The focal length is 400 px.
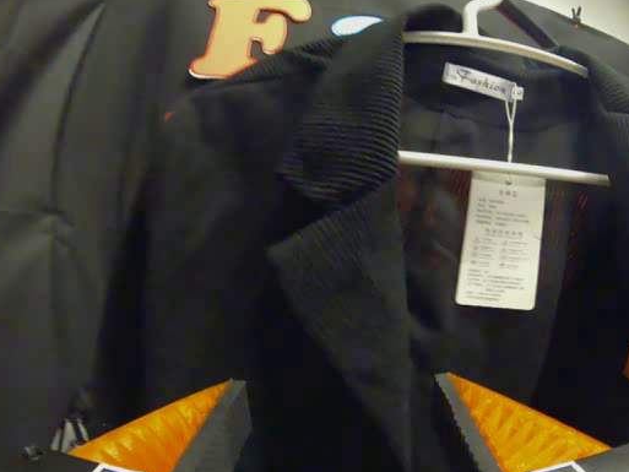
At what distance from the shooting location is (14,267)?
67.8cm

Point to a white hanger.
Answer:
(494, 43)

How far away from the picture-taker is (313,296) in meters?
0.178

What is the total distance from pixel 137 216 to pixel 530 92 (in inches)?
10.29

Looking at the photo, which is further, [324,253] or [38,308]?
[38,308]

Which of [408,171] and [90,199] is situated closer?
[408,171]

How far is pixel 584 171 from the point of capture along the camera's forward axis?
0.187m

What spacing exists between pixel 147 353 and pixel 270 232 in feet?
0.358

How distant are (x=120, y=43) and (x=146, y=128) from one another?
305 mm

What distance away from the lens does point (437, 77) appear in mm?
210

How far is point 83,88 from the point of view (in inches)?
32.20

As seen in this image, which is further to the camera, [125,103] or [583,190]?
[125,103]

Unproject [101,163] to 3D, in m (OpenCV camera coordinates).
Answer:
(-0.524, -0.187, 0.841)

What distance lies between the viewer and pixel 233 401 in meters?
0.134

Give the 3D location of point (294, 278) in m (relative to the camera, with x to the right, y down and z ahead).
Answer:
(-0.009, 0.023, 0.179)

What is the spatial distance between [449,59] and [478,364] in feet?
0.682

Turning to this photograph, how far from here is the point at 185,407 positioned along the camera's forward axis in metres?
0.124

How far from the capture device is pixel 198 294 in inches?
8.07
